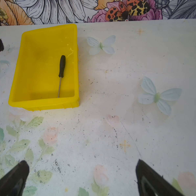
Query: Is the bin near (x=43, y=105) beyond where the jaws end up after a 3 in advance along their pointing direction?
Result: yep
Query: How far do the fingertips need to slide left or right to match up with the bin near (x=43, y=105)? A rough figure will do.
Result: 9 cm to the left
